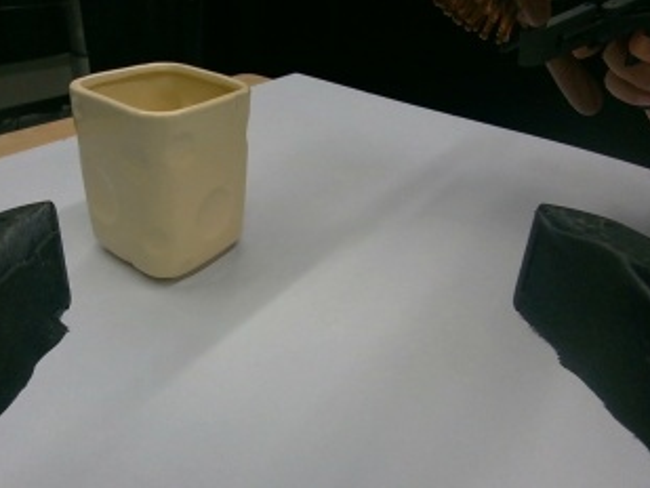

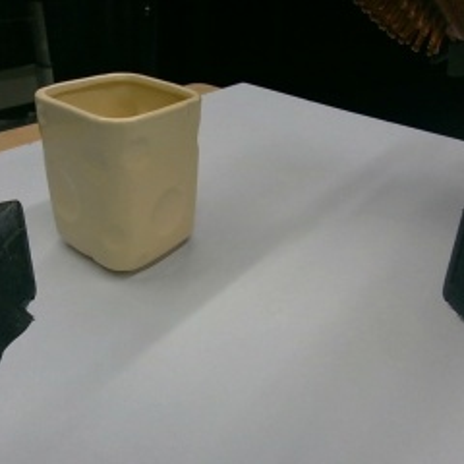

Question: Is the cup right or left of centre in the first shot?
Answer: left

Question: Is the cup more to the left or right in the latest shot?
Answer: left

